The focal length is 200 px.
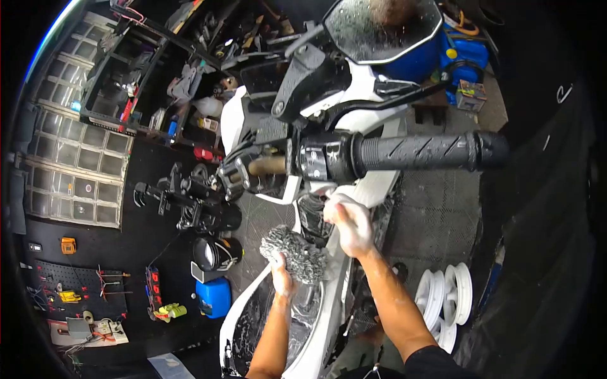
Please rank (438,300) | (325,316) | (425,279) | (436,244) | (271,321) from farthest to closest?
(436,244), (425,279), (438,300), (325,316), (271,321)

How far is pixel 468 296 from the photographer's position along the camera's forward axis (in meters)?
0.593

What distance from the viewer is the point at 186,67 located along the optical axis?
3.617 feet

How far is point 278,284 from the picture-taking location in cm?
47.5

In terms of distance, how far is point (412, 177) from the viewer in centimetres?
112.2

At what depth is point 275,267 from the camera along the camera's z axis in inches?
19.17

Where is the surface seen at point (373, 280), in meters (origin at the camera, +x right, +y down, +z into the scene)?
(0.132, 0.172, 0.327)

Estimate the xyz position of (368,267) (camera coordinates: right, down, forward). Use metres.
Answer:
(0.120, 0.145, 0.328)

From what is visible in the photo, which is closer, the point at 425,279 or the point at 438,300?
the point at 438,300

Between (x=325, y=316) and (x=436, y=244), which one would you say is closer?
(x=325, y=316)

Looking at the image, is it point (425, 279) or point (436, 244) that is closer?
point (425, 279)

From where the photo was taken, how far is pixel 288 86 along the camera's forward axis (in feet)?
0.544

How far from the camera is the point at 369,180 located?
572mm

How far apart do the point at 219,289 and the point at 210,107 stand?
67.51 inches

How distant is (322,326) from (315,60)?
76.2cm

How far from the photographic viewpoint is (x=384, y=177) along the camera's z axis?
0.559 metres

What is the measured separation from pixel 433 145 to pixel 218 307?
221.8cm

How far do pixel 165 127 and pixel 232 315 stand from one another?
4.600 feet

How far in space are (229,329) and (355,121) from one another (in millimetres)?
939

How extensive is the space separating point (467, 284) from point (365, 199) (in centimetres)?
78.0

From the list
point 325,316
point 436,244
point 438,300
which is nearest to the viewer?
point 325,316

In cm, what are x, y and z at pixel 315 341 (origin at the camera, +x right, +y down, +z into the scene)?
(4.1, 55.9, 55.7)

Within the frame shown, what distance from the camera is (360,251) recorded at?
12.38 inches
